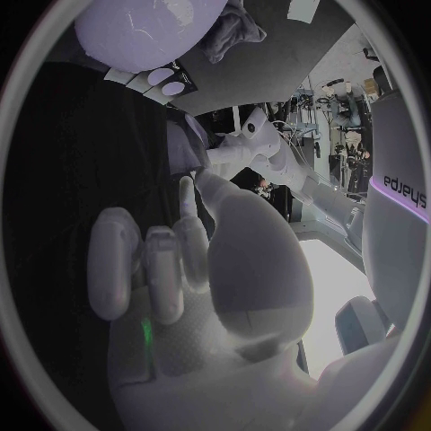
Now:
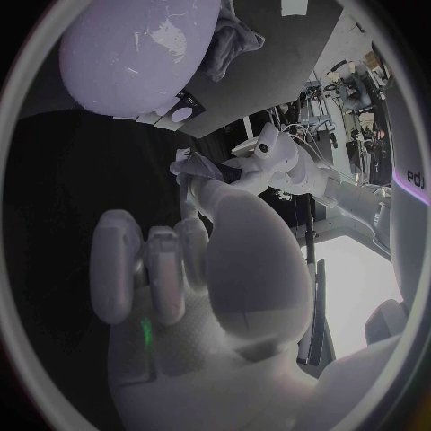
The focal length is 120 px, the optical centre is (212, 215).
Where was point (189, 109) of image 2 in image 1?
[182, 85]
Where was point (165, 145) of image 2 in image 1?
[151, 119]
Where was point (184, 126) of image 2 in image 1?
[173, 101]
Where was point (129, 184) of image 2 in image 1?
[110, 153]
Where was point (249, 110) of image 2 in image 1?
[239, 100]
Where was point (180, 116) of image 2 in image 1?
[172, 90]
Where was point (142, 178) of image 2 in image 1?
[123, 148]
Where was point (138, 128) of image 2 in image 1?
[126, 97]
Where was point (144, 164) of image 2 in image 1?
[127, 135]
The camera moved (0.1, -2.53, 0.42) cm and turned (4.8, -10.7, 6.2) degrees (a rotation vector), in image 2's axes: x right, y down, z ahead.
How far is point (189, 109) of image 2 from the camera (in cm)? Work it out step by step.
Same point in image 1: (182, 85)
Lens distortion: too large to triangulate
Estimated depth ≈ 39.0 cm
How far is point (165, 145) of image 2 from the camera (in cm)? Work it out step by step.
Same point in image 1: (151, 119)
Lens distortion: too large to triangulate
Estimated depth ≈ 87.9 cm
